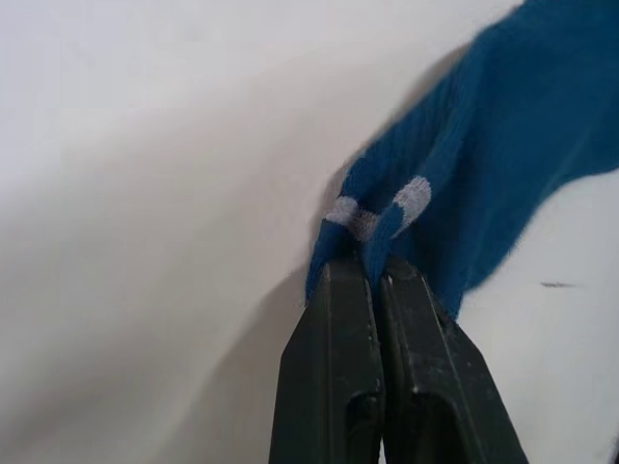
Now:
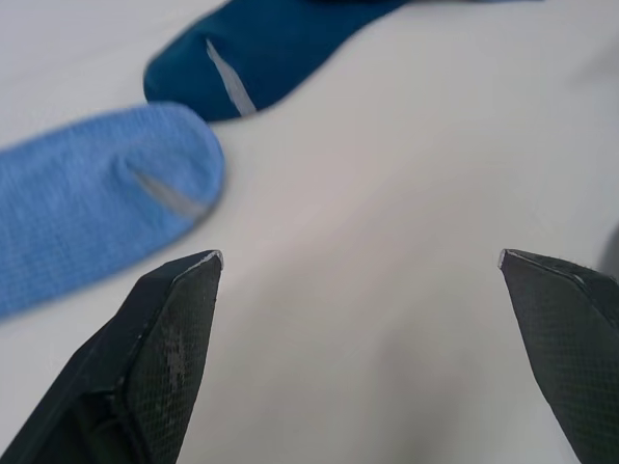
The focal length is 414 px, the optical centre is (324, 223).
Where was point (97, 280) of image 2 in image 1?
out of view
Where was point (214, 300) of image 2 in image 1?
on the gripper
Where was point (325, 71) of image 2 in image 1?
out of view
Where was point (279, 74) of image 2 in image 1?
out of view
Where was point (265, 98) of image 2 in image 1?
out of view
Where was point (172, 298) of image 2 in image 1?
on the gripper
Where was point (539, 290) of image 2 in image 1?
on the gripper
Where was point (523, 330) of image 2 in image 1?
on the gripper
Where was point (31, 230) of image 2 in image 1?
out of view
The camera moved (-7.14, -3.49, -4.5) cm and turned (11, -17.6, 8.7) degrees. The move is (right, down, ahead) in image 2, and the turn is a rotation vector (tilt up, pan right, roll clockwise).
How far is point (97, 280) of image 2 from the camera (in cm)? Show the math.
Same point in image 1: out of view, so can't triangulate
Estimated depth ≈ 14.3 cm
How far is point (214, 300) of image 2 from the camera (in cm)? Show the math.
Same point in image 1: it moves with the camera, so can't triangulate
Estimated depth ≈ 9.7 cm
